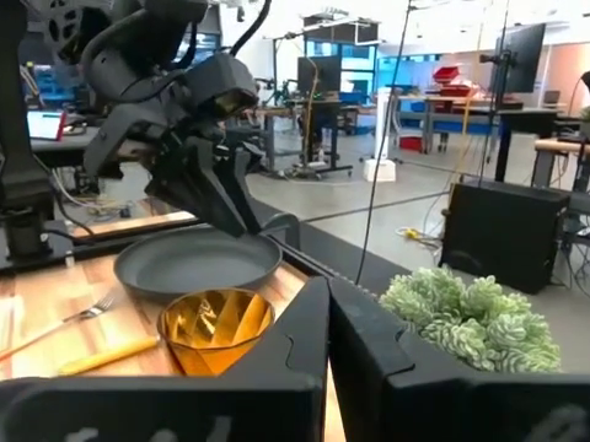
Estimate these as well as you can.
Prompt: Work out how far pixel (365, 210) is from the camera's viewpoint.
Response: 379.0 centimeters

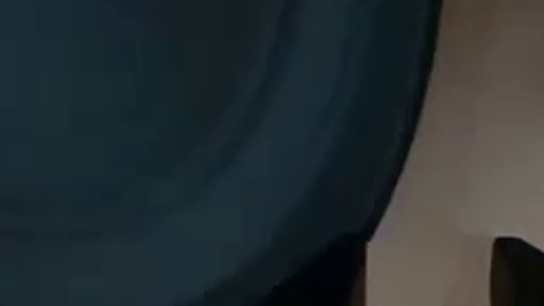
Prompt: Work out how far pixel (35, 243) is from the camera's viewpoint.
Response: 17.8 centimeters

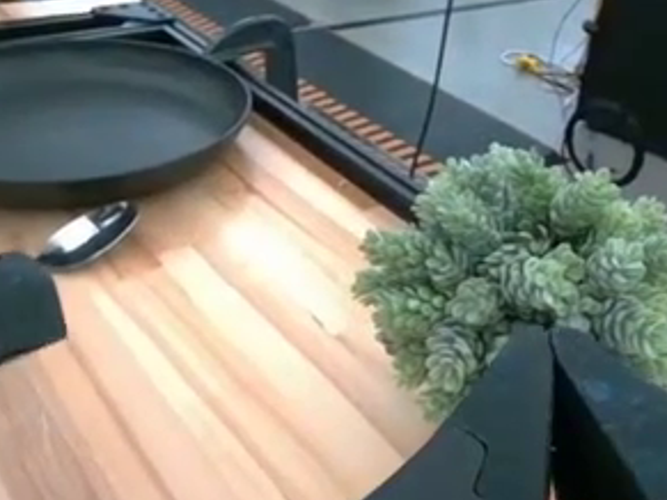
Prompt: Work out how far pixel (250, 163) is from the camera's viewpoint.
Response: 59.0 centimeters

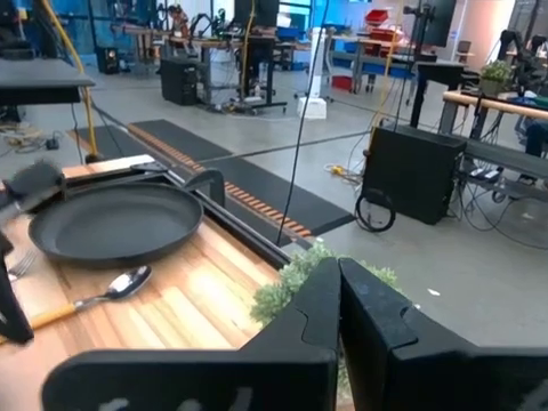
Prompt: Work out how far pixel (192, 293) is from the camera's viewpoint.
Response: 49.9 centimeters

